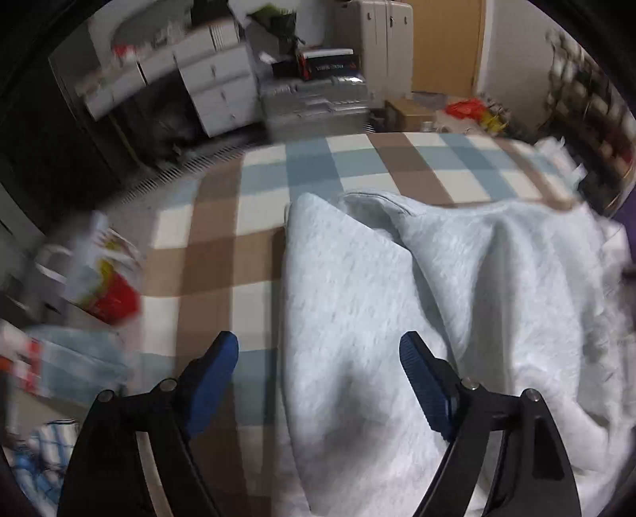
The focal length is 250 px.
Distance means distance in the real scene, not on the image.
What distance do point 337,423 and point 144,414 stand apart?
0.366 feet

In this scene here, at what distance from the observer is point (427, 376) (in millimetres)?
78

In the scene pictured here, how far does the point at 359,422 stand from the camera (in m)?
0.128

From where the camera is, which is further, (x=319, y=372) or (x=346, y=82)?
(x=346, y=82)

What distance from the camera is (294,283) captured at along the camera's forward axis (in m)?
0.166

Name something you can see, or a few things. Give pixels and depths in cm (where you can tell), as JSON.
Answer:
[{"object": "big light grey sweatshirt", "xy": [456, 286], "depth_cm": 16.4}, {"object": "checked cloth", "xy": [310, 167], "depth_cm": 28.6}, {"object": "wooden door", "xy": [446, 40]}, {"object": "silver suitcase", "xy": [318, 99], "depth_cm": 78.9}]

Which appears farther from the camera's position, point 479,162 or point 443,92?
point 443,92

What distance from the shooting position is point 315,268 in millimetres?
170

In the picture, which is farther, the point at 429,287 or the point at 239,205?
the point at 239,205

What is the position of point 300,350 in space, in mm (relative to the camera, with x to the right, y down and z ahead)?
(-11, 50, 150)

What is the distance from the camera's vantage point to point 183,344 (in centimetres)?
18.3

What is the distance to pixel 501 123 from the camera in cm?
95.5

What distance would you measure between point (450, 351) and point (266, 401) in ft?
0.453

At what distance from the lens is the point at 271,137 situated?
923 millimetres

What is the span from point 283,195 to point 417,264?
161 mm

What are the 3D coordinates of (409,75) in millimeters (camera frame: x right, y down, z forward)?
(445, -951, 860)

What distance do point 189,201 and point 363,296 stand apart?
25.0 centimetres

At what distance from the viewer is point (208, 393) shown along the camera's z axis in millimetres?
74
